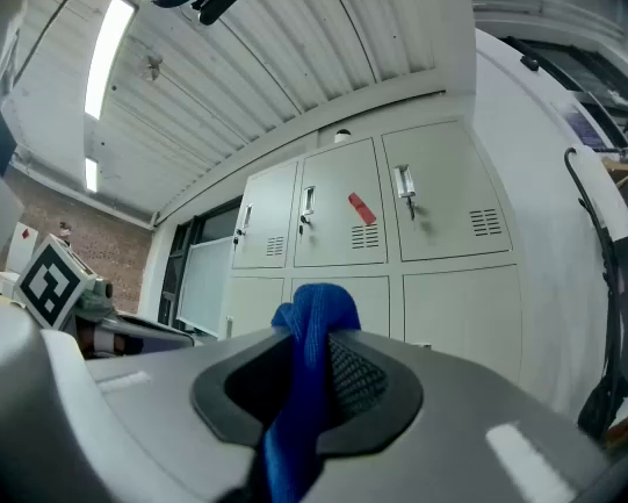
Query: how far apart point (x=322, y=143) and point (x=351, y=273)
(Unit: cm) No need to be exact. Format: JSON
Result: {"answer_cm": 127}
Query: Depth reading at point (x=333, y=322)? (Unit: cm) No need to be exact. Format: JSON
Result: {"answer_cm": 10}
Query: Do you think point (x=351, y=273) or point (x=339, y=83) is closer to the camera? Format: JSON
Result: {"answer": "point (x=351, y=273)"}
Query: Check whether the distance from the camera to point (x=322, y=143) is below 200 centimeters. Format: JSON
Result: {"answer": true}
